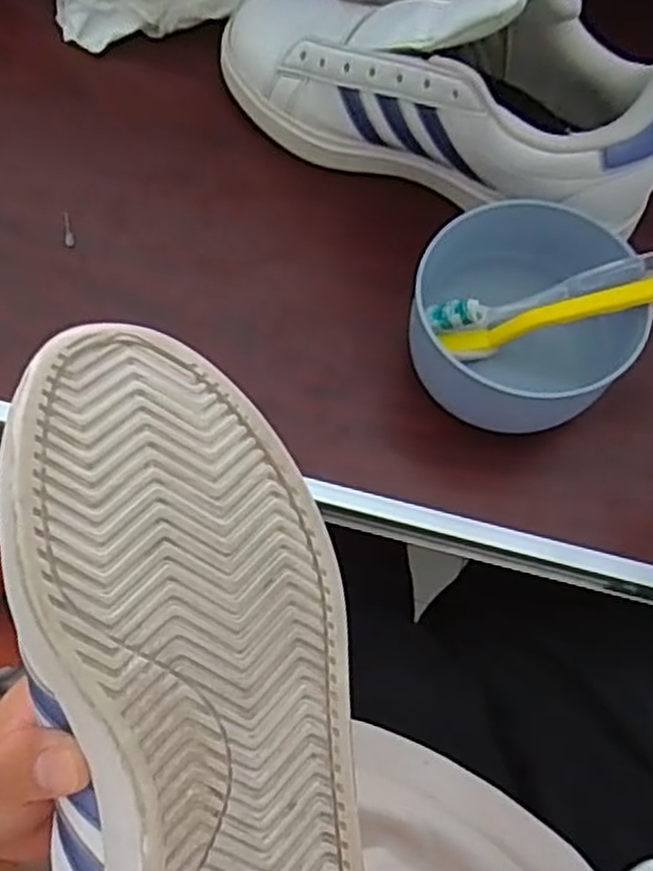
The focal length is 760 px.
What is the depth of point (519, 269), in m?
0.36
